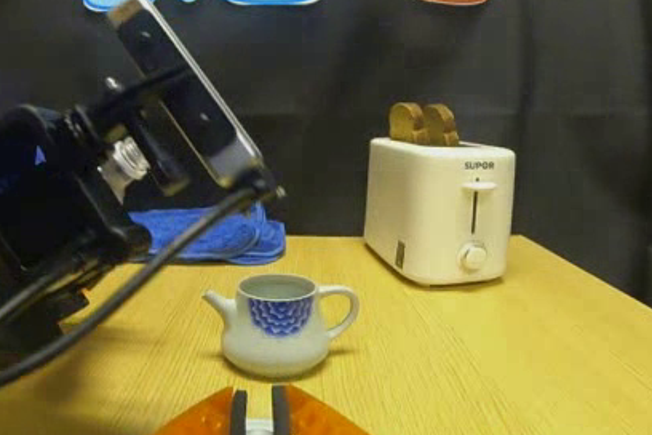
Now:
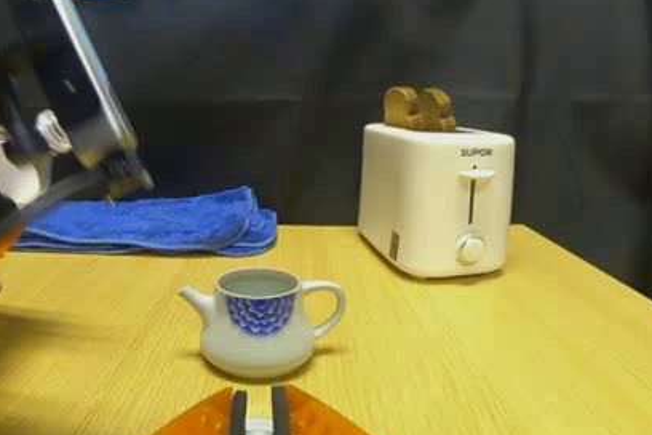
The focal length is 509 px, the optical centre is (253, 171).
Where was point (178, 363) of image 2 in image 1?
[200, 363]
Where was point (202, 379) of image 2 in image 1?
[222, 378]
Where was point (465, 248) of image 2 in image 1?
[468, 257]
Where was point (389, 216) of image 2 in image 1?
[394, 227]
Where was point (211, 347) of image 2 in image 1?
[233, 348]
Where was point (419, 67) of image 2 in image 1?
[423, 83]
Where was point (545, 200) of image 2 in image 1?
[544, 211]
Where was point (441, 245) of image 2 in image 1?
[445, 254]
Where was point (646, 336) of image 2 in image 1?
[640, 339]
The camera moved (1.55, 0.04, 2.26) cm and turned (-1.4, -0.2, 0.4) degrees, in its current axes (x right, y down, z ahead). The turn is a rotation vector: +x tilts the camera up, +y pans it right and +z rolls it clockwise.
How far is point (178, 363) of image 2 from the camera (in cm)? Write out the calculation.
Same point in image 1: (200, 363)
Lens distortion: too large to triangulate
Depth by eye ≈ 34.1 cm
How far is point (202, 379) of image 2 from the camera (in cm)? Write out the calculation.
Same point in image 1: (222, 378)
Lens distortion: too large to triangulate
Depth by eye ≈ 31.8 cm
